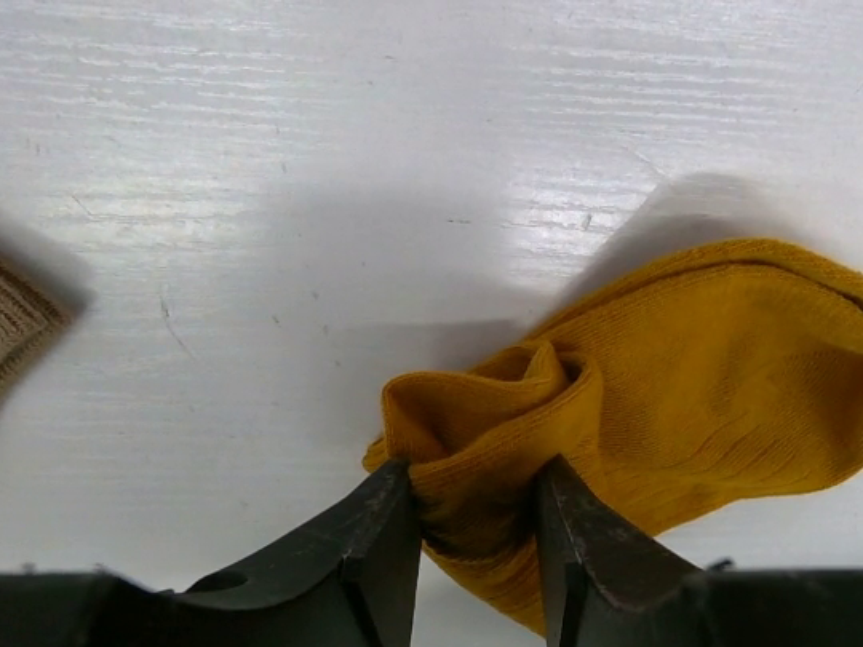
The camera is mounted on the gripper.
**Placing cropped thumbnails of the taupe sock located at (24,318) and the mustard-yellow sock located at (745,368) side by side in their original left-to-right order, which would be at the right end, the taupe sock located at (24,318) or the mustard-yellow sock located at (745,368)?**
the mustard-yellow sock

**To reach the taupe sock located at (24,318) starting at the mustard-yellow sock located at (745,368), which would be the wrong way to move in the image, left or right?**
right

